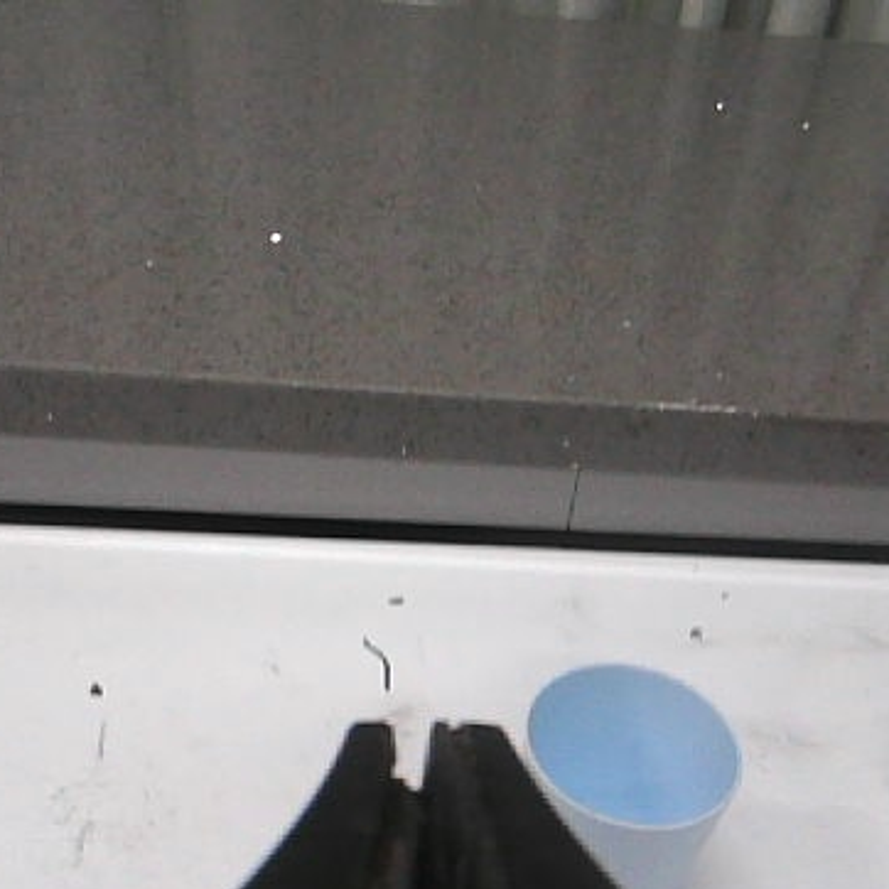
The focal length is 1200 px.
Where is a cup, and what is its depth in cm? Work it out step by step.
Position in the image: (637, 755)
Edge pixels: (552, 683), (706, 838)
Span in the image = sqrt((706 - 552)^2 + (838 - 683)^2) = 218 px
True span ≈ 7.8 cm
Depth = focal length * true span / span in the image = 1200 * 7.8 / 218 = 42.9 cm
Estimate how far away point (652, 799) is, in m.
0.47
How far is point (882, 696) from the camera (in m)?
0.56
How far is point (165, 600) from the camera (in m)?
0.58
